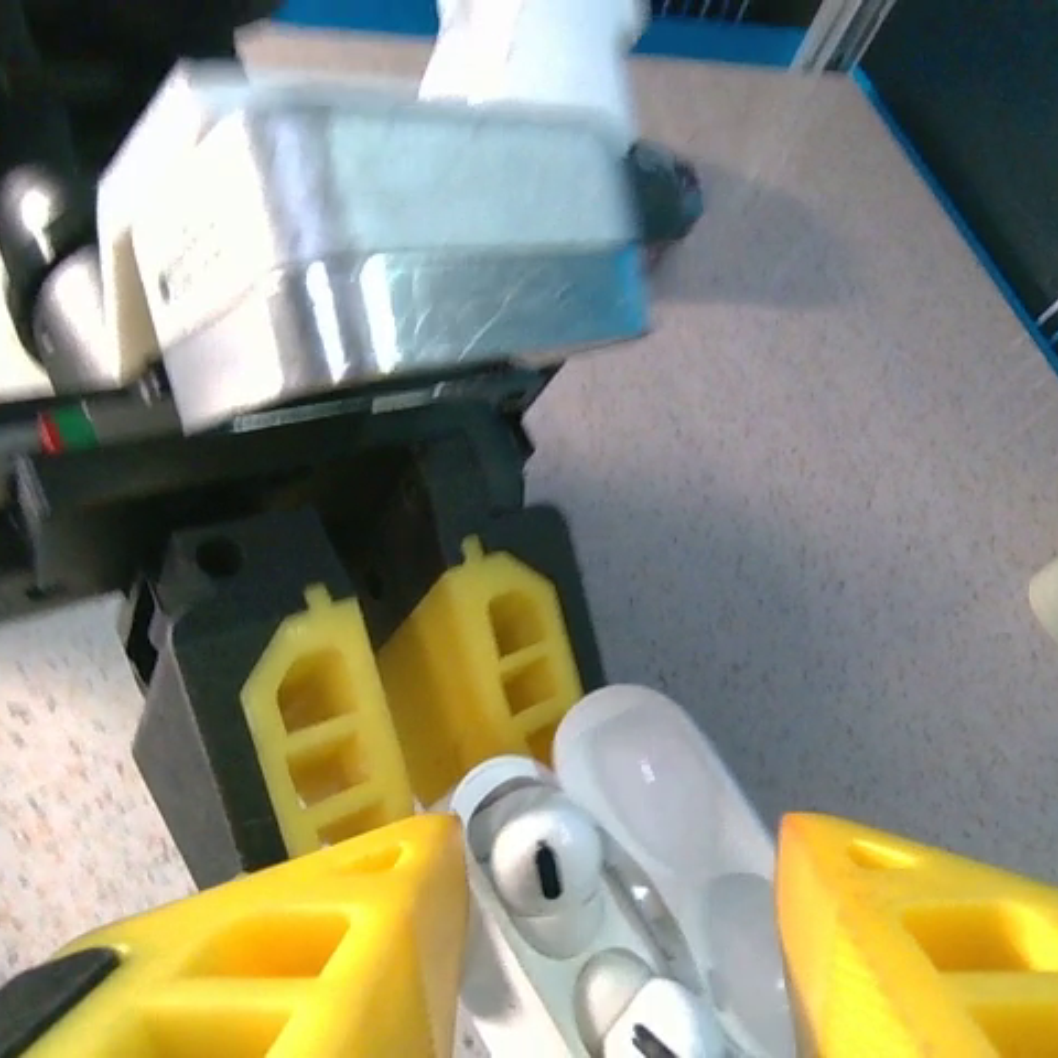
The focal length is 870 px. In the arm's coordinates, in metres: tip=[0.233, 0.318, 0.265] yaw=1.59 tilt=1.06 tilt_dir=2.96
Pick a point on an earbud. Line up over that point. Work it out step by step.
Earbud: at (545, 858)
Spot straight below the gripper: (562, 896)
Error right in the image ≈ -0.003 m
Error up in the image ≈ 0.005 m
Image right, in the arm's axes = (cos(yaw), sin(yaw)) = (cos(1.59), sin(1.59)) = (-0.019, 1.000)
Image up, in the arm's axes = (-sin(yaw), cos(yaw)) = (-1.000, -0.019)
Move = error right * image right + error up * image up = -0.003 * (-0.019, 1.000) + 0.005 * (-1.000, -0.019) = (-0.005, -0.003) m
New position = tip + move = (0.233, 0.318) + (-0.005, -0.003) = (0.228, 0.315) m
Length of the move = sqrt((-0.005)^2 + (-0.003)^2) = 0.006 m
Lined up before moving (within 0.02 m)? 0.006 < 0.02, so yes
